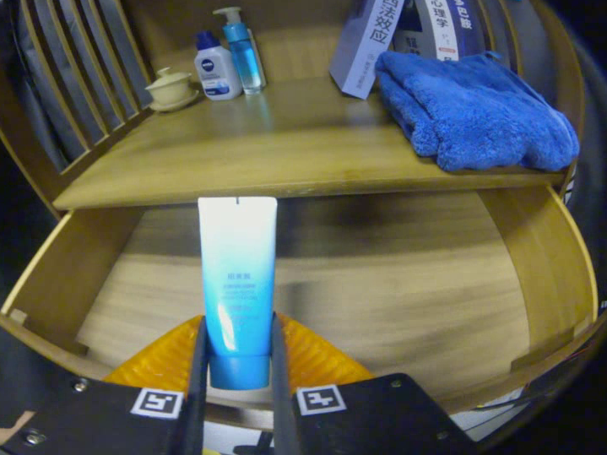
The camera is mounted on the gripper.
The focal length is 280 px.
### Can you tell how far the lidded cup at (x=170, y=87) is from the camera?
roughly 33.4 centimeters

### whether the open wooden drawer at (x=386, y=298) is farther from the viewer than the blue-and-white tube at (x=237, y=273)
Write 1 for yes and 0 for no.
1

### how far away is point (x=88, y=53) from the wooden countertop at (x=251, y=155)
roughly 32.3 centimeters

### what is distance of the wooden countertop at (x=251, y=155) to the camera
roughly 22.4 centimeters

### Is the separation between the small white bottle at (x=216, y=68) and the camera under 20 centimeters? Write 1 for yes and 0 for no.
0

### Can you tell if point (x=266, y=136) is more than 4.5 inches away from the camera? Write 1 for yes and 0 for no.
1

